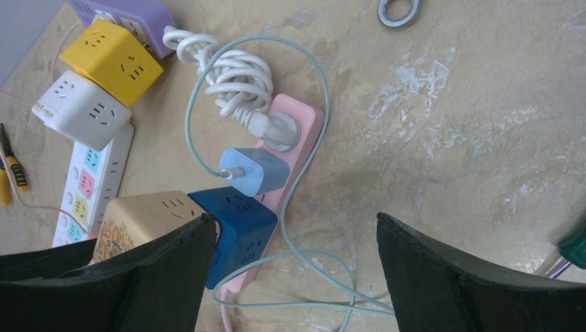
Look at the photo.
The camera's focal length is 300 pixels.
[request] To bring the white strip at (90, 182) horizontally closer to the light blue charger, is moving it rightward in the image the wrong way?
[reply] No
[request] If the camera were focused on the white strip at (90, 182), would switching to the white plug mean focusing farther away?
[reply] No
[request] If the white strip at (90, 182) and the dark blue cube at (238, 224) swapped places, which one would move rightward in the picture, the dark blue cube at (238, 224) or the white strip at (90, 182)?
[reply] The white strip
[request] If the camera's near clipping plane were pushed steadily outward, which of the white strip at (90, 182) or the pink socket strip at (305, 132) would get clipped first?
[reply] The pink socket strip
